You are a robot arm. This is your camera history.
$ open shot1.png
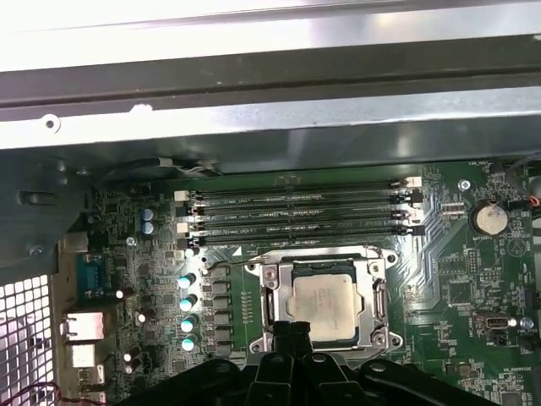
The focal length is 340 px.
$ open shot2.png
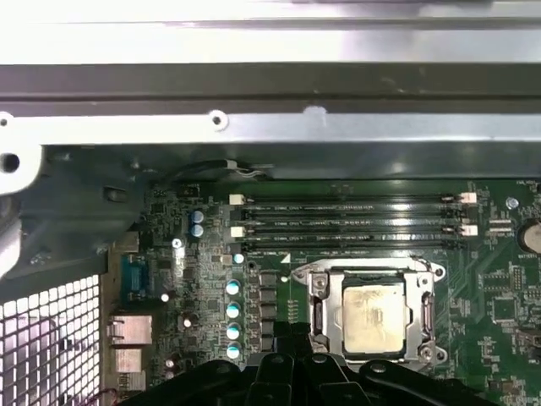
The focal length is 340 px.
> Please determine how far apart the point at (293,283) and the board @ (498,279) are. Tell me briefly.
0.140 metres
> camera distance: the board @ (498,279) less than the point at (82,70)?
Nope.
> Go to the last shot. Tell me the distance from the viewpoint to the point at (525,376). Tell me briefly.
Depth: 0.224 metres.
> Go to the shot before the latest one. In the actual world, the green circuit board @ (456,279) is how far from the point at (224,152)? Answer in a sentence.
It's about 0.174 metres.
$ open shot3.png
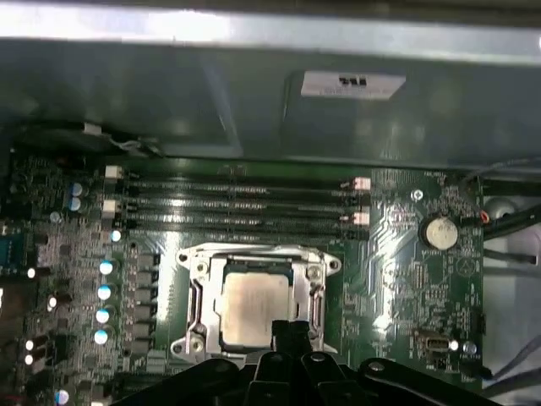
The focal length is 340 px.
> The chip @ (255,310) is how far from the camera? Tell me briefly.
Close to 0.200 metres.
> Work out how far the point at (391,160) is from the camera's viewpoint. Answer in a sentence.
I'd estimate 0.205 metres.
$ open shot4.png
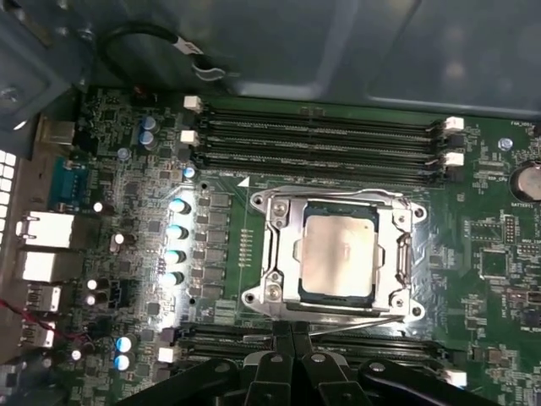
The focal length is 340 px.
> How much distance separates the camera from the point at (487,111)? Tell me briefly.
About 0.200 metres from the camera.
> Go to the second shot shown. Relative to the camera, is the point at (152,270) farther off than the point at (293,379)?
Yep.
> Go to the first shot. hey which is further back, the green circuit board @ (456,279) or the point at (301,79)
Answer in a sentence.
The green circuit board @ (456,279) sits farther back.
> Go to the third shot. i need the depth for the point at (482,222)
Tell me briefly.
Roughly 0.197 metres from the viewpoint.
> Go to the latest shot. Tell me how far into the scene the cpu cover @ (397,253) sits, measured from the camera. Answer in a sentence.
The depth is 0.186 metres.
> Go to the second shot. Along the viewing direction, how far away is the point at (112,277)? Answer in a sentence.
It's about 0.200 metres away.
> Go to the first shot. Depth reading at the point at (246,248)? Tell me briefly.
Depth: 0.228 metres.
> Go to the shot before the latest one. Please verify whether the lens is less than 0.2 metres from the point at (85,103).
Yep.
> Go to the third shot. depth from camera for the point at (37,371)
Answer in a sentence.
The depth is 0.202 metres.
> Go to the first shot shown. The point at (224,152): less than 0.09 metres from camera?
Nope.
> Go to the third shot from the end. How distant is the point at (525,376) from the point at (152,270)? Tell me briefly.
roughly 0.260 metres
